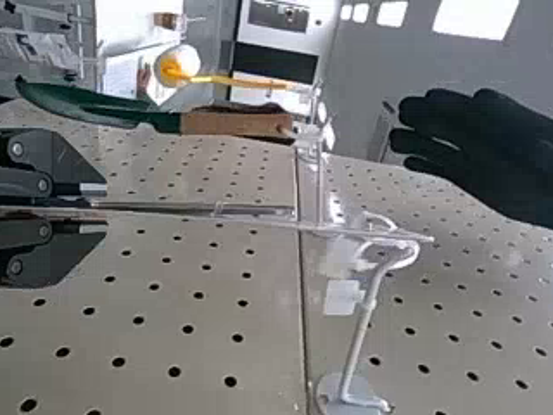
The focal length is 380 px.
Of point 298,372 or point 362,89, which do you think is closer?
point 298,372

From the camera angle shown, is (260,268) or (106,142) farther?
(106,142)

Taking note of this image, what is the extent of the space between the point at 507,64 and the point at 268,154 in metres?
2.532

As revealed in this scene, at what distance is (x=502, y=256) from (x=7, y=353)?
388 millimetres

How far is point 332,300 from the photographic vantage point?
0.158 metres

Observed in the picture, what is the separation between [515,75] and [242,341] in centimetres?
274.7

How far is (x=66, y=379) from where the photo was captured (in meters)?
0.174

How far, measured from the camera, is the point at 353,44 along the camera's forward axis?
3.839m

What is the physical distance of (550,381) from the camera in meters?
0.234

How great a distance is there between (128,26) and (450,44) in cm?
228.8

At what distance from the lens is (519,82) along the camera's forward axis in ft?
7.697

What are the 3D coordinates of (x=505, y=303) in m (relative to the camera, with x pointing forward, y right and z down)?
(0.295, 0.175, 0.073)

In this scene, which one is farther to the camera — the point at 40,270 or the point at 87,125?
the point at 87,125

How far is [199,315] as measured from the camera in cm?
22.6

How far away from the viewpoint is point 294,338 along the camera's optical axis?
22.6 centimetres

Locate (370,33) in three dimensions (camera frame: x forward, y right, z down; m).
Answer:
(3.560, 0.880, -1.638)

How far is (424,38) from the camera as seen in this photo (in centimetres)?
298.4

